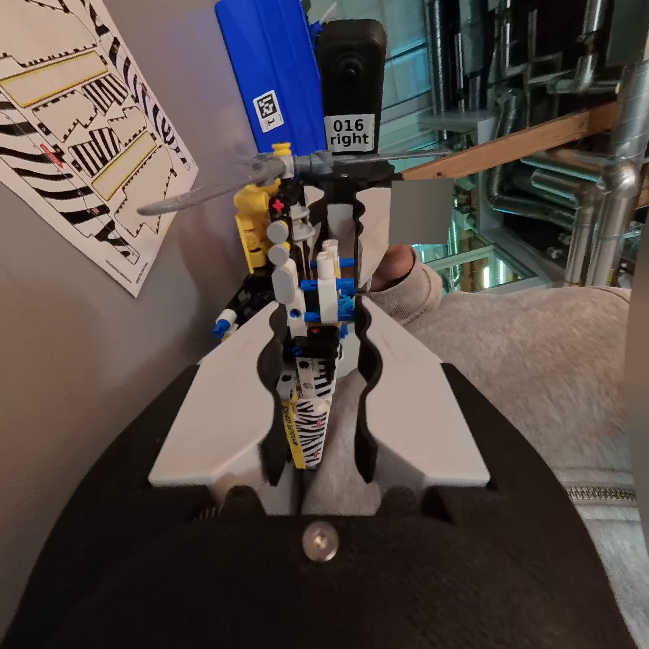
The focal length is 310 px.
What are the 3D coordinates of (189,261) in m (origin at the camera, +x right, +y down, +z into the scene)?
(-0.082, -0.038, 0.188)

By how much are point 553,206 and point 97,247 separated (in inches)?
157.23

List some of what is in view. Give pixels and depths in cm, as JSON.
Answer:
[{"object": "grey table", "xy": [38, 361], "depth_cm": 9.4}, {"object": "sticker sheet", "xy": [58, 124], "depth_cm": 12.4}, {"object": "lego helicopter", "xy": [327, 294], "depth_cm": 13.7}, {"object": "blue bin", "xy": [272, 64], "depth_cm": 38.6}]

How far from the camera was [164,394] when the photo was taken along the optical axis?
0.08 metres

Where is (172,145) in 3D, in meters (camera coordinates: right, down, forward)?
(-0.100, -0.117, 0.205)

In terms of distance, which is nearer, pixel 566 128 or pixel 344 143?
pixel 344 143

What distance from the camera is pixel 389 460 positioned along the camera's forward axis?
68mm

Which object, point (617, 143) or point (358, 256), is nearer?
point (358, 256)

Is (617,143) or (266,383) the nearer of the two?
(266,383)

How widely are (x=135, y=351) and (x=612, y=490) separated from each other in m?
0.26

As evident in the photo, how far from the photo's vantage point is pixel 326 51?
0.675 feet

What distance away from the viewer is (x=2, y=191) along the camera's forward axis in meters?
0.10

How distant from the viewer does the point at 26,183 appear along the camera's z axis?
105 mm

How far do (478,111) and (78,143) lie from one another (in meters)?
5.64

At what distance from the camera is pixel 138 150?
0.556 feet

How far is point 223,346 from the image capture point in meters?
0.10

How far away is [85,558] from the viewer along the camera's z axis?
0.05 metres

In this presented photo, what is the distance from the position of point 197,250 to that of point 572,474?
27.1 cm
